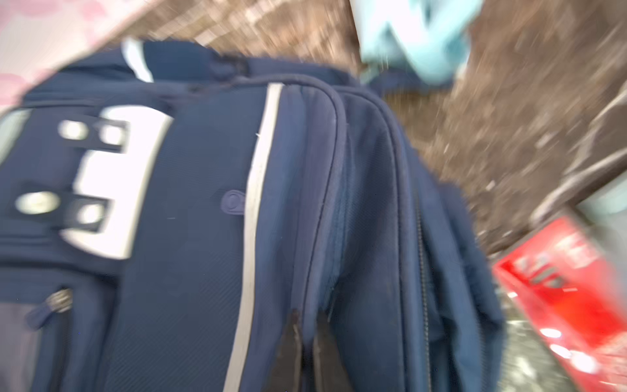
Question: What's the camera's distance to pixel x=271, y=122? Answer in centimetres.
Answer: It's about 13.5 cm away.

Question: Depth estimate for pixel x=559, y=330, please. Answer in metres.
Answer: Roughly 0.180 m from the viewpoint.

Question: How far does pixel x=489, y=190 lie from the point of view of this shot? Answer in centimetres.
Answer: Looks like 21.1 cm.

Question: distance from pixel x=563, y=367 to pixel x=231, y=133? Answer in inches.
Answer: Somewhere around 12.3 in.

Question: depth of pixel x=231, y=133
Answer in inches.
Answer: It's roughly 5.7 in from the lens.

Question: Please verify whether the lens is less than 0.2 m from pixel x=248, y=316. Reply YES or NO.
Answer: YES

